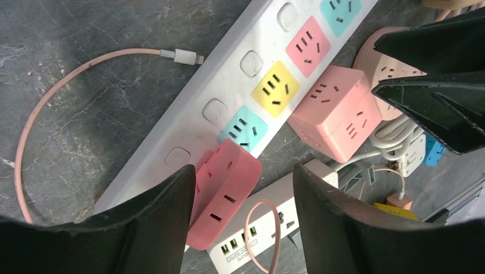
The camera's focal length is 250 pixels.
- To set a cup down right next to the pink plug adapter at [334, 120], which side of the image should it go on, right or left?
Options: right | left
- right
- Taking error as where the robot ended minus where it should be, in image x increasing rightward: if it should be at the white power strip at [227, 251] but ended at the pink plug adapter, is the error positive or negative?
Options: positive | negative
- positive
